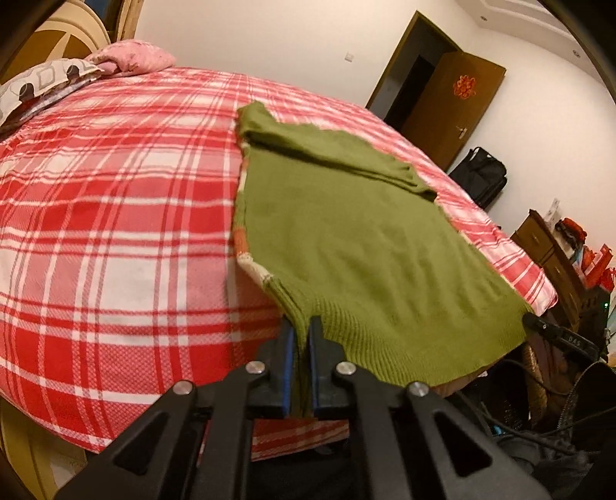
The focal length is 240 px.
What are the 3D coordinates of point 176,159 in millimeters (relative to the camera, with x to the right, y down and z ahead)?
(-147, -122, 231)

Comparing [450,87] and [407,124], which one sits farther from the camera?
[407,124]

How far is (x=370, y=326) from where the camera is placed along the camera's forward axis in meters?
0.164

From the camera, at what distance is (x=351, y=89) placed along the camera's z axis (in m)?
1.932

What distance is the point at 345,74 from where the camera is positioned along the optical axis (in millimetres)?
1785

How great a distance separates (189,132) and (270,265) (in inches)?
10.62

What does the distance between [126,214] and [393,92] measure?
4.717 meters

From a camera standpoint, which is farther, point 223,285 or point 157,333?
point 223,285

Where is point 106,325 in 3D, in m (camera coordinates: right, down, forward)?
(-0.130, 0.042, 0.113)

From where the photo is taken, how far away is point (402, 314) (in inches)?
7.87

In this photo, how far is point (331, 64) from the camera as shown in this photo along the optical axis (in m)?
1.667

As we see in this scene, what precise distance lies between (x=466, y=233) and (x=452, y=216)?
0.063 meters

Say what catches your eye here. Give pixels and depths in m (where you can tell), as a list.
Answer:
- olive green knit sweater (365, 250): 0.234 m
- brown door (454, 96): 1.754 m
- wooden cabinet (547, 245)
- black bag (477, 176): 1.702 m

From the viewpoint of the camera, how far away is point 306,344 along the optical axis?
0.346 ft

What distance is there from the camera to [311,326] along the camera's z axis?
0.358ft

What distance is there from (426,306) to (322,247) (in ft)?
0.406

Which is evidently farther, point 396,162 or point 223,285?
point 396,162

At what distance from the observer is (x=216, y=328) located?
14.8cm
